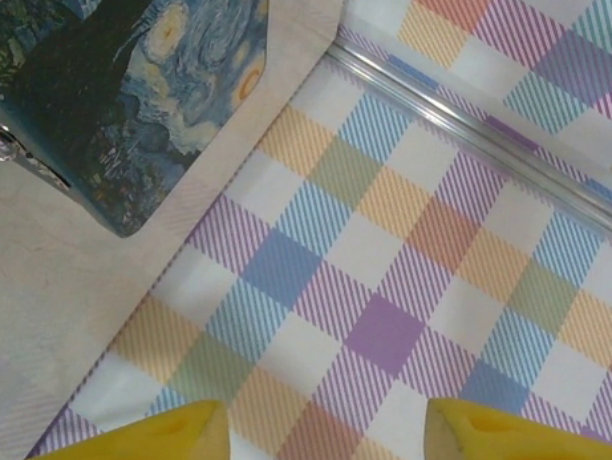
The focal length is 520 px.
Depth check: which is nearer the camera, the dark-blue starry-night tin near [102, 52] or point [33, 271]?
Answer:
dark-blue starry-night tin near [102, 52]
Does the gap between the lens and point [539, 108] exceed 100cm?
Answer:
Nope
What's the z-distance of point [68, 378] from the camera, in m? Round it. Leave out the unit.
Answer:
0.57
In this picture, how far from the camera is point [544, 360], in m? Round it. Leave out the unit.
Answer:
0.75
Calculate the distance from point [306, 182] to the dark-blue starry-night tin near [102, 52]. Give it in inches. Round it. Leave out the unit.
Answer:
25
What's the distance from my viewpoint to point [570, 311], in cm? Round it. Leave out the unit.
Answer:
77
